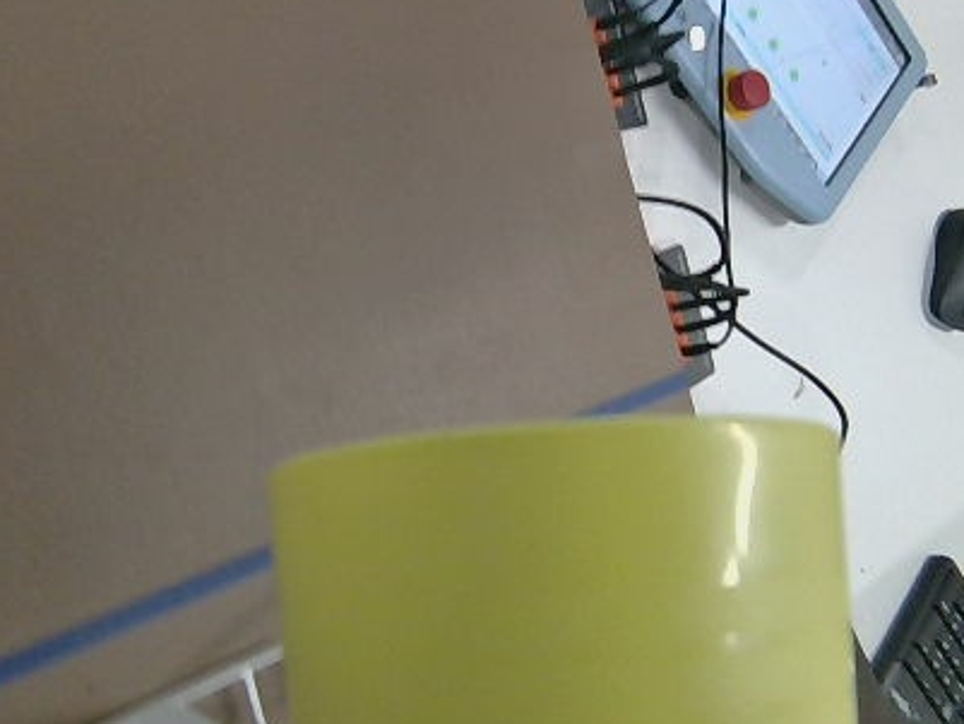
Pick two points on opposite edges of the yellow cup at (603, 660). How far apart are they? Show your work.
True size ≈ 6.2 cm
Opposite edges: (290, 677), (850, 648)
Size in the image = √((850 - 290)² + (677 - 648)²) = 561 px
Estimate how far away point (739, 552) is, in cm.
11.0
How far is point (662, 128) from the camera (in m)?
0.747
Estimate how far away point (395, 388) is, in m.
0.510
